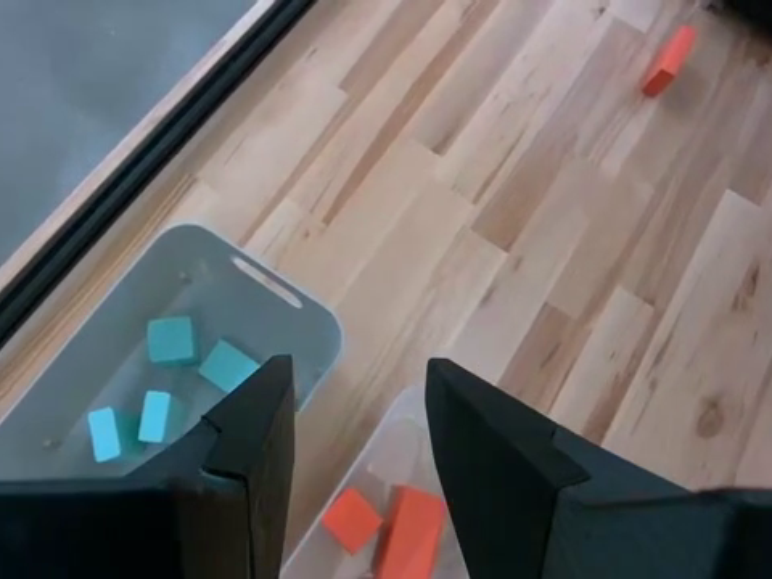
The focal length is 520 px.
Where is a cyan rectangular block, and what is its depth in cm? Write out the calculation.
Position in the image: (161, 404)
Edges: (159, 441), (166, 393)
Size in the image = √((166 - 159)² + (441 - 393)²) = 49 px
True size ≈ 2.8 cm
Depth = focal length · true size / size in the image = 520 · 2.8 / 49 = 29.7 cm
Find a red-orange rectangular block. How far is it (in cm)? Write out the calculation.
Position in the image: (415, 520)
Edges: (390, 532), (438, 542)
Size in the image = √((438 - 390)² + (542 - 532)²) = 49 px
True size ≈ 3.2 cm
Depth = focal length · true size / size in the image = 520 · 3.2 / 49 = 34.0 cm
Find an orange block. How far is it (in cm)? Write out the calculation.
Position in the image: (351, 520)
Edges: (334, 500), (368, 539)
Size in the image = √((368 - 334)² + (539 - 500)²) = 52 px
True size ≈ 3.2 cm
Depth = focal length · true size / size in the image = 520 · 3.2 / 52 = 32.0 cm
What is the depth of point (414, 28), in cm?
49.5
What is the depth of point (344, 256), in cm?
42.2
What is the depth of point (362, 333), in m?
0.404
